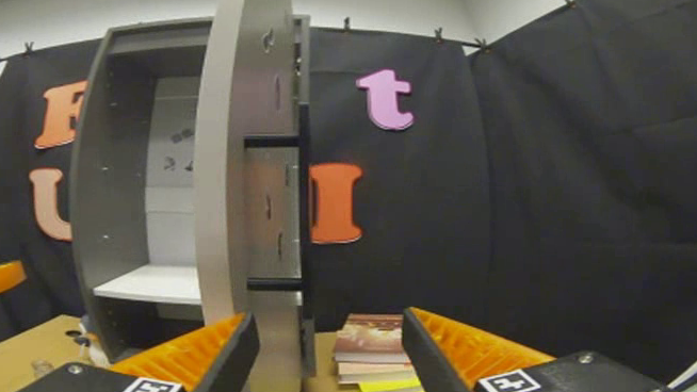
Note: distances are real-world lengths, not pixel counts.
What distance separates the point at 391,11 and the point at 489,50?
116.5 centimetres

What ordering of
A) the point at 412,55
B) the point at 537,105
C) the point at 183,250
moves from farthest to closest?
1. the point at 412,55
2. the point at 537,105
3. the point at 183,250

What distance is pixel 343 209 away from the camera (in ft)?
3.651

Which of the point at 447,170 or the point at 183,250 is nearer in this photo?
the point at 183,250

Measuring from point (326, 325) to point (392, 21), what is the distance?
85.17 inches

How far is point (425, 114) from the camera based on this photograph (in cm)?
123.2

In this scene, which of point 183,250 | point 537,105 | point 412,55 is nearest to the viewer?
point 183,250

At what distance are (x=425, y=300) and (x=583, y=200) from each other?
663 mm

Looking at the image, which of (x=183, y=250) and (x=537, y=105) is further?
(x=537, y=105)

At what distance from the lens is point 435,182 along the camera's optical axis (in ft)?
3.914

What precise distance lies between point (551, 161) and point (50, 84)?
71.98 inches

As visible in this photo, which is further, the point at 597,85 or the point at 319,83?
the point at 319,83

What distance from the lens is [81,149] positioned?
0.442m

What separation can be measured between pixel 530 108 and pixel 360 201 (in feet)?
2.416

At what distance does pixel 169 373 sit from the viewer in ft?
0.281

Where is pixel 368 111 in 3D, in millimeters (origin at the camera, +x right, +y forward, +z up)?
(75, 1190, 349)

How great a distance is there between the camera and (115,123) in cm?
56.0

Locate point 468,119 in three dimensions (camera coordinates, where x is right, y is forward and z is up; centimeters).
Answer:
(48.1, 125.0, 33.8)

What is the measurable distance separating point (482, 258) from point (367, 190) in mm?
529

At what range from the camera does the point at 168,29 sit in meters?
0.543

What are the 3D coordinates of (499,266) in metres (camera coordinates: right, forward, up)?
(0.565, 1.144, -0.300)

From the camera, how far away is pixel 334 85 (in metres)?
1.181

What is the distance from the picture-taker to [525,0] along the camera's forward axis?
1.600m
